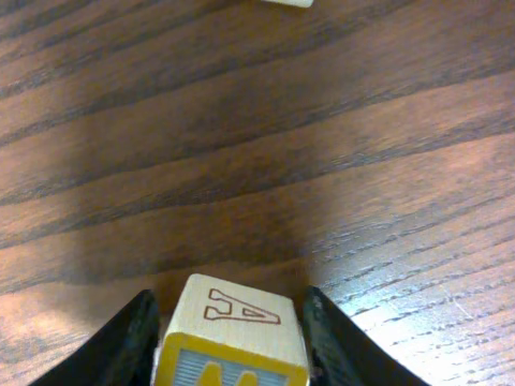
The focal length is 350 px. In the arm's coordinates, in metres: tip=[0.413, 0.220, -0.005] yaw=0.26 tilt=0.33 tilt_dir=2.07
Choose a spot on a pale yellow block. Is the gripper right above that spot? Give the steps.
Pale yellow block: pixel (234, 333)
Where the gripper would land: (222, 319)
Error right in the picture ≈ 0.005 m
Error up in the picture ≈ 0.006 m, after correcting for the viewing angle (in raw pixels, the point is below the landing spot)
Picture right, in the arm's axes = (cos(yaw), sin(yaw)) = (cos(0.26), sin(0.26)) = (0.966, 0.257)
Picture up, in the arm's axes = (-sin(yaw), cos(yaw)) = (-0.257, 0.966)
Move = error right · picture right + error up · picture up = 0.005 · (0.966, 0.257) + 0.006 · (-0.257, 0.966) = (0.003, 0.007) m
New position = tip + move = (0.413, 0.220) + (0.003, 0.007) = (0.416, 0.227) m
Distance to move = √(0.003² + 0.007²) = 0.008 m
Lined up (within 0.02 m)? 0.008 < 0.02, so yes
